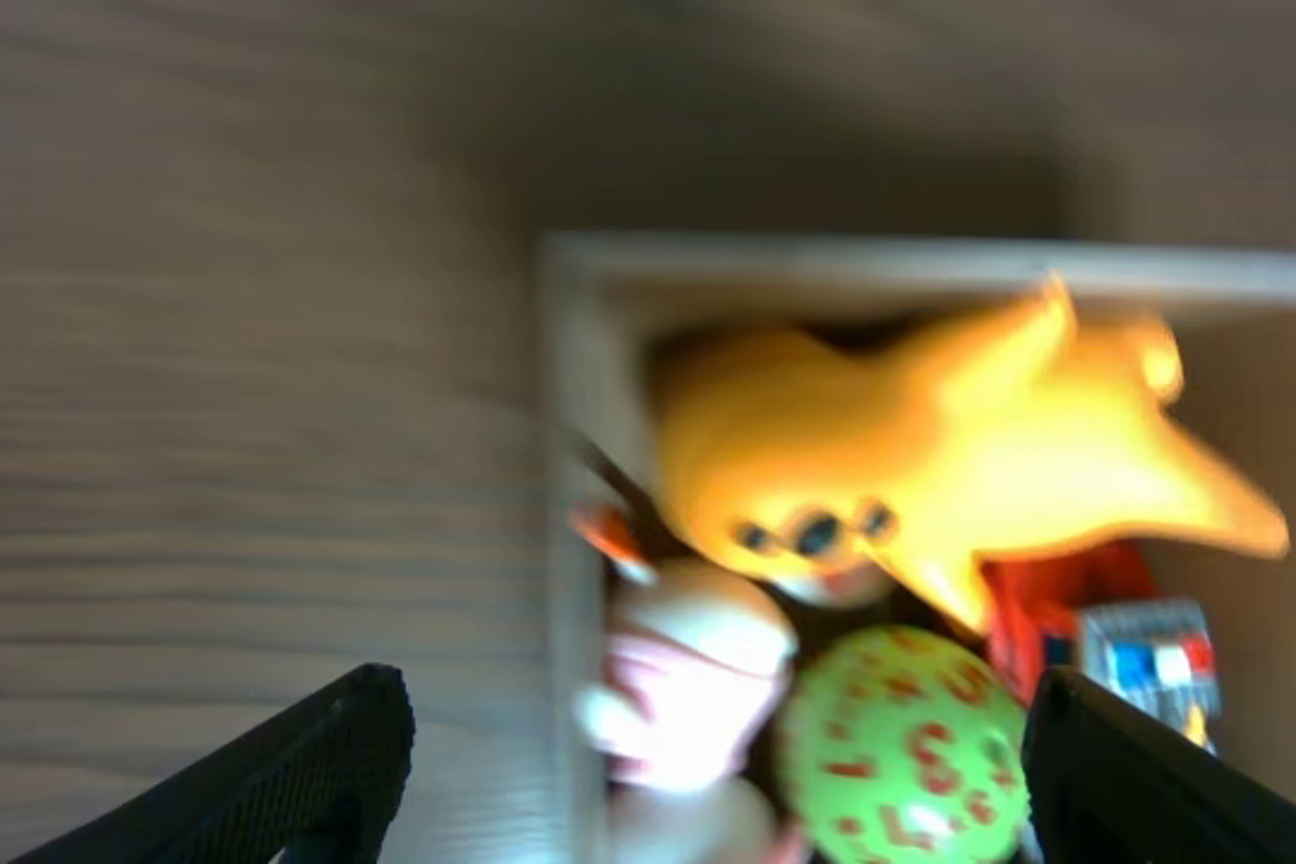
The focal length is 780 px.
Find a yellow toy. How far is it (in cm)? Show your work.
Pixel: (925, 457)
Edge pixels: (669, 518), (1177, 427)
Apparent size = √((1177 - 669)² + (518 - 427)²) = 516 px
Actual size ≈ 12.9 cm
Depth = focal length · actual size / apparent size = 780 · 12.9 / 516 = 19.5 cm
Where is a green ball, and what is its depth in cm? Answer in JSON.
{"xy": [903, 718], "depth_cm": 19.4}
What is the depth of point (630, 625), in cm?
20.3
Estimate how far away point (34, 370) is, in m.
0.21
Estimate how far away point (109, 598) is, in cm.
21.1
